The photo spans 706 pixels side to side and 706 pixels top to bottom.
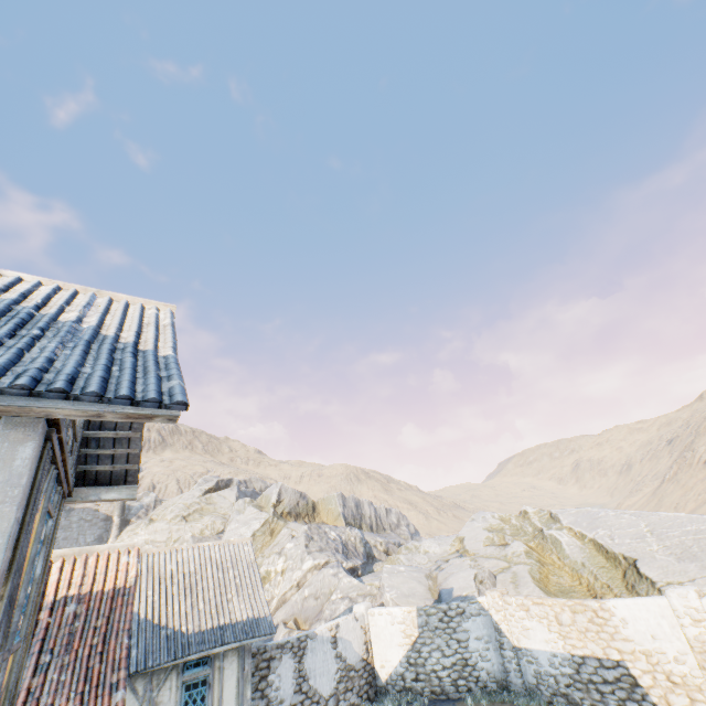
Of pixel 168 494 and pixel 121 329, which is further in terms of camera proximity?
pixel 168 494

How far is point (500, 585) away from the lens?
16.9m

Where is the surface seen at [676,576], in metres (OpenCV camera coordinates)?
(11.21, 7.74, 12.23)

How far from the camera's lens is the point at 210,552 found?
1353cm

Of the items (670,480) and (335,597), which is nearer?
(335,597)

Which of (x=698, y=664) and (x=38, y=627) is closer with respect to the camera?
(x=38, y=627)

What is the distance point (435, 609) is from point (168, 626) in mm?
10257

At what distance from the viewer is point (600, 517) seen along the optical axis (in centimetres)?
1788

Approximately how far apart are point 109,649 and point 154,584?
18.2ft

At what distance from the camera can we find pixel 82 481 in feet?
22.0

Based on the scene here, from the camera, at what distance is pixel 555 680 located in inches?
470

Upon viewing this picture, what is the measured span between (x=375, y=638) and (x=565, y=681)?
7.11m

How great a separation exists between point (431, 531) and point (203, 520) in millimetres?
43718

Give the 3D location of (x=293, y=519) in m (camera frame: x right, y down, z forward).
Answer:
(-5.99, 16.86, 35.84)

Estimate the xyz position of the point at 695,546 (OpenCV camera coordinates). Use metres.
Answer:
(12.68, 7.17, 13.07)

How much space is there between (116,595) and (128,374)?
7.15 m

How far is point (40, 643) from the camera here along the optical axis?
6715 millimetres

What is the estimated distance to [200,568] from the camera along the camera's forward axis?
12.8 metres

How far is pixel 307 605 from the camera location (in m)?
21.2

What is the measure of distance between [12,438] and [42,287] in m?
3.56

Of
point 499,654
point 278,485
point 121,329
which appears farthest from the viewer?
point 278,485

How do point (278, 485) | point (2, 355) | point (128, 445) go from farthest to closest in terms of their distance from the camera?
point (278, 485) > point (128, 445) > point (2, 355)

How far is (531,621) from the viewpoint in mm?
12883
